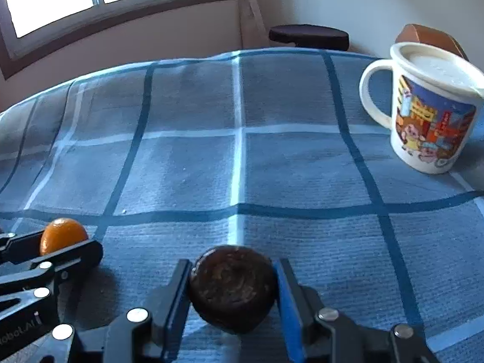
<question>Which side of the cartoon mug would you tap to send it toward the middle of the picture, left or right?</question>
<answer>Right</answer>
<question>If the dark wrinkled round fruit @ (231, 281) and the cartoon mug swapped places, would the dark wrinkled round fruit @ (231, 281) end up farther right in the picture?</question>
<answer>Yes</answer>
